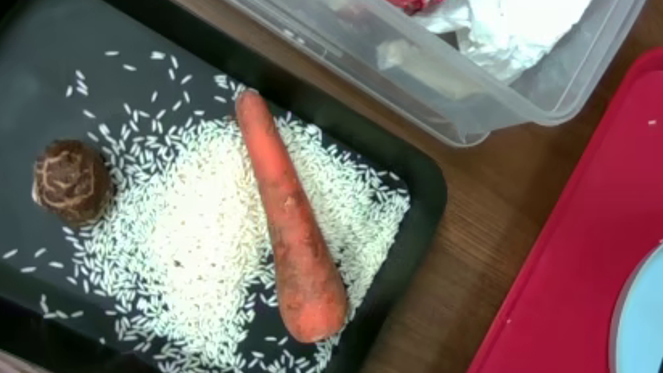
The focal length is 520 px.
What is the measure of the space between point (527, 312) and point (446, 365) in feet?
0.216

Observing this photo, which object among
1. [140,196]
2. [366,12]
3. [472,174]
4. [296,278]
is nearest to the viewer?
[366,12]

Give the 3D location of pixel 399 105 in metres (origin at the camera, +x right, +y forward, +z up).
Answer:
(0.044, 0.331, 0.052)

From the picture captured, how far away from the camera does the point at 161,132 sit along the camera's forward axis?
313 mm

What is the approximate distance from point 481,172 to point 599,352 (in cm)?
15.3

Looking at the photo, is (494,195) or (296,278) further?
(494,195)

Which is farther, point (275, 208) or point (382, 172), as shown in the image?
point (382, 172)

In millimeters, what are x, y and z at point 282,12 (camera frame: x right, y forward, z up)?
(-28, 316, 103)

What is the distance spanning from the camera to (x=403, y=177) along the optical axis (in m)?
0.328

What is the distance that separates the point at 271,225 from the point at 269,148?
0.141 feet

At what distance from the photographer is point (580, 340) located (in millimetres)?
341

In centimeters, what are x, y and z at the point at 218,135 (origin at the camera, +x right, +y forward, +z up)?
(-6.5, 31.6, 2.9)

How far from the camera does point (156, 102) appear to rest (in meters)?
0.314

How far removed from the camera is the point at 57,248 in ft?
0.986

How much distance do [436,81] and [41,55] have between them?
0.217 meters

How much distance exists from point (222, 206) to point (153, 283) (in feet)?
0.185

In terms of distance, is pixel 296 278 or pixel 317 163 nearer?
pixel 296 278

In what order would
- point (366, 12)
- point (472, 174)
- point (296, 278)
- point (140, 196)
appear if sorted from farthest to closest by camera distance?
1. point (472, 174)
2. point (140, 196)
3. point (296, 278)
4. point (366, 12)

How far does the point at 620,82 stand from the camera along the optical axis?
36.5 cm

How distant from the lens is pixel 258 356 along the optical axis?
1.014ft

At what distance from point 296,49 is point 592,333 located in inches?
10.90

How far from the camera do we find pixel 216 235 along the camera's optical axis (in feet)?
1.018

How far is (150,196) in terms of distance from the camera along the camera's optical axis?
308mm
